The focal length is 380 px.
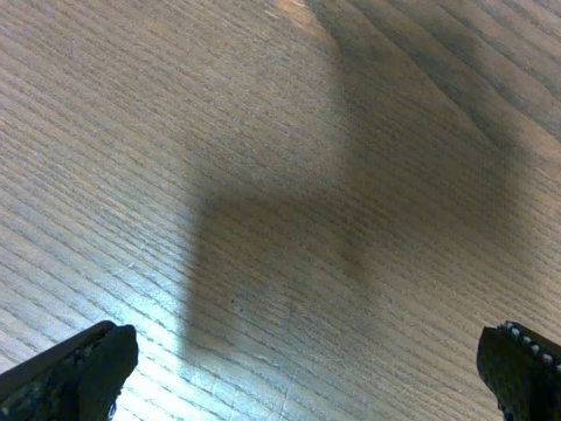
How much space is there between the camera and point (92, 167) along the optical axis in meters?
0.16

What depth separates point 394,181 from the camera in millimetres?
160

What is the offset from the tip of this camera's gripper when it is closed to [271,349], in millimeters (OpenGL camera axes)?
(-10, -23, -61)

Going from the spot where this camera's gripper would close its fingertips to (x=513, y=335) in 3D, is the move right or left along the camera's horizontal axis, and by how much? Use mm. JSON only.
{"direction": "right", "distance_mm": 48}

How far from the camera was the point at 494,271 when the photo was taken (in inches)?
6.24

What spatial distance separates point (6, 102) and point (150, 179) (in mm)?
64

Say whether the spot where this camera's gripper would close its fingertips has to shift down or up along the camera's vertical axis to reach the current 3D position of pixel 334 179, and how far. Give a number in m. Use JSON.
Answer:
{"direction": "up", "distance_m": 0.047}

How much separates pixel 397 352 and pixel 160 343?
98 millimetres

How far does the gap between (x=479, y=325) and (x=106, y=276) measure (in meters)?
0.16

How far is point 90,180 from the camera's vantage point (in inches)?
6.25

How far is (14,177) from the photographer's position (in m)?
0.16

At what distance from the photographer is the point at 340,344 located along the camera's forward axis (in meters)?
0.16

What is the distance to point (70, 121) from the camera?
0.525 ft

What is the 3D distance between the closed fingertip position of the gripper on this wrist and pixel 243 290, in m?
0.07

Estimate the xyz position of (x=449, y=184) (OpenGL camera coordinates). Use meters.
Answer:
(0.074, 0.012, -0.160)

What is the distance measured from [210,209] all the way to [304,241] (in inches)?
1.60

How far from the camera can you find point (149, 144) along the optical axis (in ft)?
0.52

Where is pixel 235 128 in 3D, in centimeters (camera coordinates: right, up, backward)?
(-1.8, 3.4, -16.1)

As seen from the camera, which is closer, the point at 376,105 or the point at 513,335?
the point at 513,335

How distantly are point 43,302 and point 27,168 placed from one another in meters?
0.05

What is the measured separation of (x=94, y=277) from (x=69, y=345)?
0.267 ft

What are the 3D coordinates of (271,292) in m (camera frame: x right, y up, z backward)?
(-0.003, -0.034, -0.157)

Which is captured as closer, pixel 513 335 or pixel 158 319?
pixel 513 335

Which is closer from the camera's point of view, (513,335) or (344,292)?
(513,335)

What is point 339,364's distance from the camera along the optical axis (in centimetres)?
15.6
